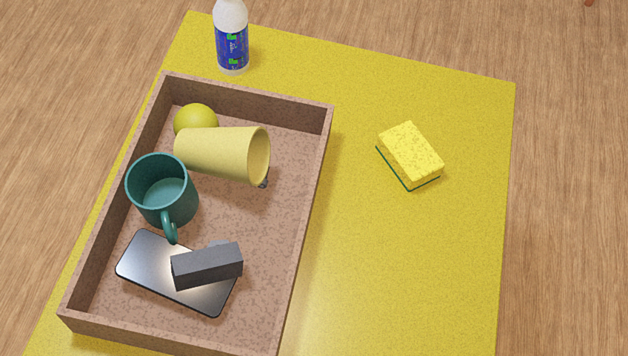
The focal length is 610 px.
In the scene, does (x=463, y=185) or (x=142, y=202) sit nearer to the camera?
(x=142, y=202)

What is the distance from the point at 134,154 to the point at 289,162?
0.23m

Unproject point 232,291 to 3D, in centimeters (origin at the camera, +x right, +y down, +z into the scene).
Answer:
(-10.8, 15.0, 81.1)

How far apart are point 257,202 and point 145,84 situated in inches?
45.00

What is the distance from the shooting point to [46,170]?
1.71 metres

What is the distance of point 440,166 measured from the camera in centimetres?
89.6

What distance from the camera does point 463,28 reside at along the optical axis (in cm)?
210.1

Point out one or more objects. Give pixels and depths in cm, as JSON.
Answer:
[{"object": "phone", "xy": [158, 277], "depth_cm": 77.6}, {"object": "mug", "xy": [160, 188], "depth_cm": 85.3}, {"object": "cup", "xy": [226, 152], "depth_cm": 79.3}, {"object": "sponge", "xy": [409, 156], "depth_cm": 90.1}]

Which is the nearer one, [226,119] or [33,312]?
[226,119]

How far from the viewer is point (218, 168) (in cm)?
80.6

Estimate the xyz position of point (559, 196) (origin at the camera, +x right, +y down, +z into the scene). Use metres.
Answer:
(0.717, 0.053, 1.783)

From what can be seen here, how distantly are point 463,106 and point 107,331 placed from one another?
0.64 meters

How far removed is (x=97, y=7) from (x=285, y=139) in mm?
1384

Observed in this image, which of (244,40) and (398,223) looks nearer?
(398,223)

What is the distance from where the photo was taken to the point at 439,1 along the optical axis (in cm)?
216.1

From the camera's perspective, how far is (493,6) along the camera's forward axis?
2167 mm

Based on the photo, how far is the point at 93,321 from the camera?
706mm

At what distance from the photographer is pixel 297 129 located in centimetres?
94.6
